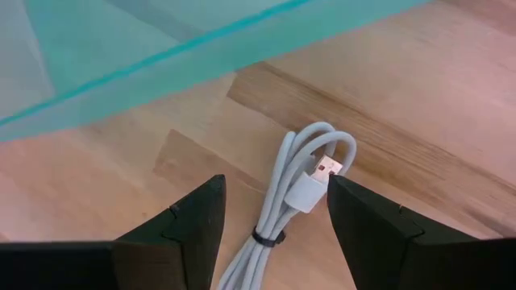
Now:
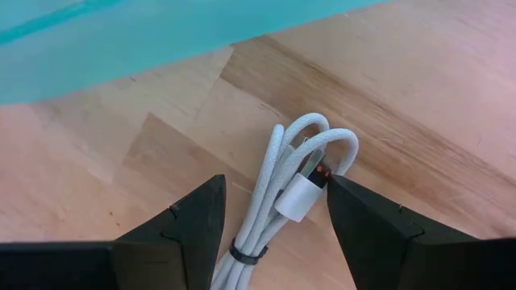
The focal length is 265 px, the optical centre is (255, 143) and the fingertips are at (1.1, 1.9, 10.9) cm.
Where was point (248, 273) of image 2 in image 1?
[266, 254]
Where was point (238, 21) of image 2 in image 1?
[239, 51]
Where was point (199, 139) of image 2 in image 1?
[213, 148]
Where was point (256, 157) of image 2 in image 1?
[262, 161]
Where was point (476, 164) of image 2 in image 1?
[446, 157]
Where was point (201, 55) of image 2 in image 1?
[211, 79]
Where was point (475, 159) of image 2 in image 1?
[444, 152]
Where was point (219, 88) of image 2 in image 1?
[227, 105]
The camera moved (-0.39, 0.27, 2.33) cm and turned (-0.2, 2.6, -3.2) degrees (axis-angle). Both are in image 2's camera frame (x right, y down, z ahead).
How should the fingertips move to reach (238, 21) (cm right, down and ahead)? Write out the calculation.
Same point in image 1: (239, 51)
Lens distortion: small
Without the rotation = (239, 51) rotated by (0.2, -2.6, 3.2) degrees = (232, 49)
Disparity in y = 49 - 21 = 28 px
Pixels from centre = 49 - 143 = -94 px
Depth = (focal length × move down - pixels from centre × move ahead) / disparity = (265 × 0.27 - (-94) × 2.33) / 28 = (71.55 - (-219.02)) / 28 = 290.57 / 28 = 10.4 cm
Right of the camera = (x - centre x) × depth / focal length = (238 - 255) × 10.4 / 265 = -0.7 cm
Down from the camera = (y - centre y) × depth / focal length = (21 - 143) × 10.4 / 265 = -4.8 cm
From the fingertips = (right, down, depth) - fingertips = (-0.7, -4.8, 10.4) - (1.1, 1.9, 10.9) = (-1.8, -6.7, -0.5) cm
Would closing now pinch that exact spot? no
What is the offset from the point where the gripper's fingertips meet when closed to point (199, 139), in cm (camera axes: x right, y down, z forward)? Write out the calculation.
Same point in image 1: (213, 148)
Lens distortion: small
Without the rotation = (213, 148) rotated by (0.2, -2.6, 3.2) degrees = (200, 144)
Disparity in y = 144 - 139 = 5 px, too small to triangulate
Depth ≈ 11.9 cm
Right of the camera = (x - centre x) × depth / focal length = (199 - 255) × 11.9 / 265 = -2.5 cm
Down from the camera = (y - centre y) × depth / focal length = (139 - 143) × 11.9 / 265 = -0.2 cm
From the fingertips = (right, down, depth) - fingertips = (-2.5, -0.2, 11.9) - (1.1, 1.9, 10.9) = (-3.6, -2.1, 1.0) cm
Would closing now pinch that exact spot? no
